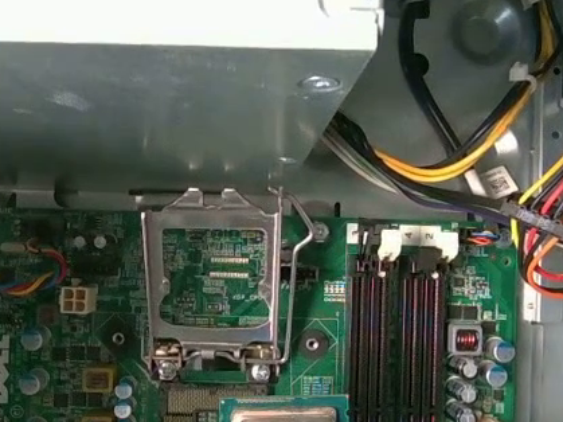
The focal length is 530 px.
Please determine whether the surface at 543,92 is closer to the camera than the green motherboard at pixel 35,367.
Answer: No
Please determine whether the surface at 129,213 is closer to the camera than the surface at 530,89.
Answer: No
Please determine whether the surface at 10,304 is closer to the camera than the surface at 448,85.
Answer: Yes
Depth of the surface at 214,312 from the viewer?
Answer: 19.9 cm
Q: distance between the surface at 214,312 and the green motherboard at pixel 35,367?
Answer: 7.2 cm
